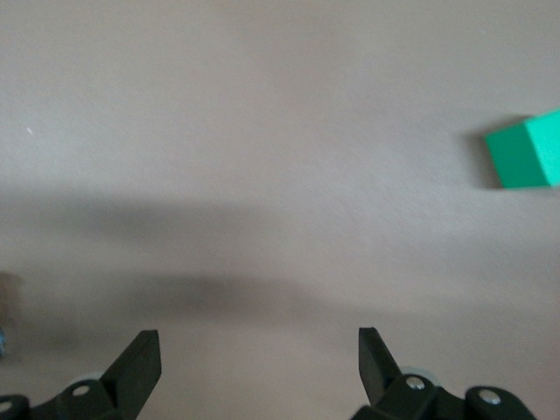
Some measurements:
Input: pointing at the green cube at 523,148: required horizontal and vertical move
In centimetres, please.
Output: 18.4 to the right, then 9.5 up
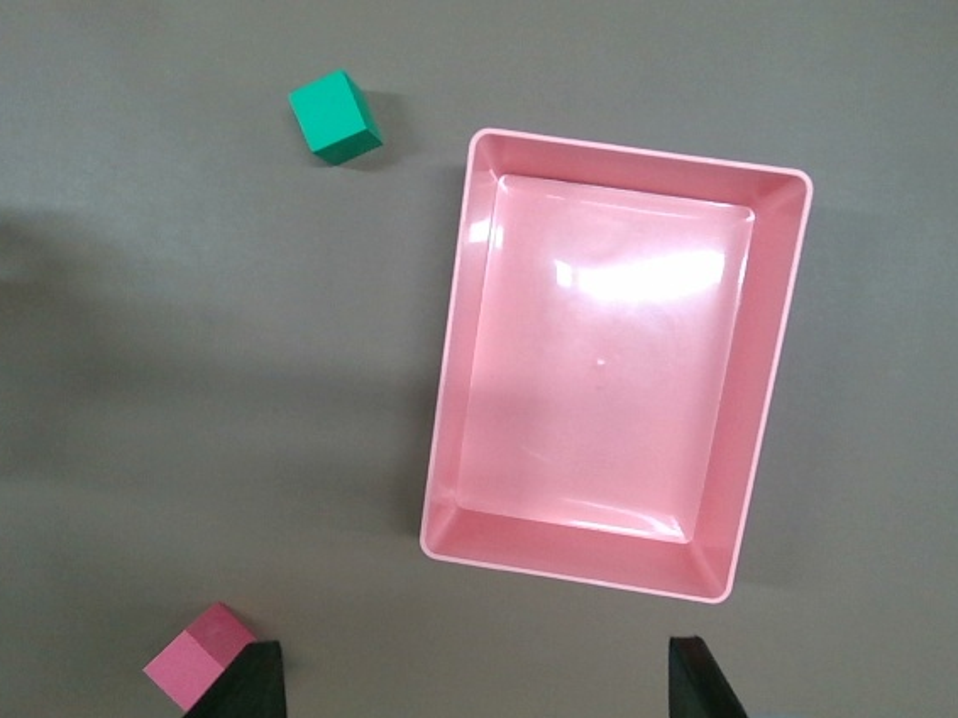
Input: pointing at the pink tray at 623,280: required horizontal and vertical move
In centimetres, please.
Output: 10.4 to the right, then 12.3 up
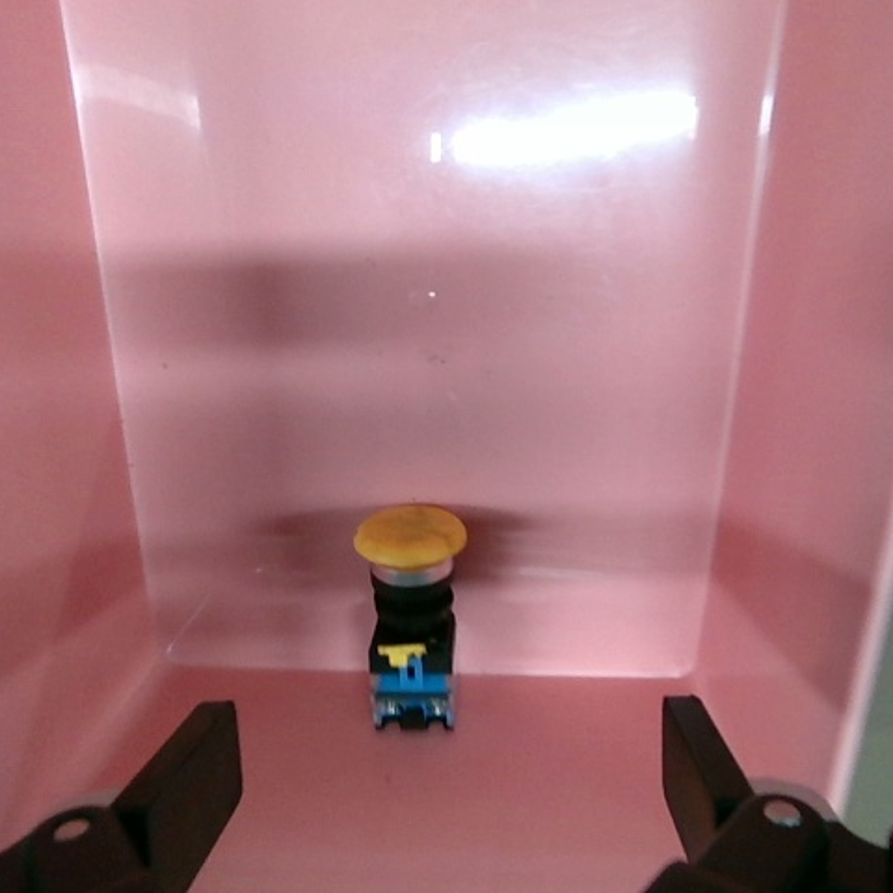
Input: pointing at the pink bin at 596,278: required horizontal and vertical move
In centimetres, please.
Output: 4.4 to the right, then 10.7 up
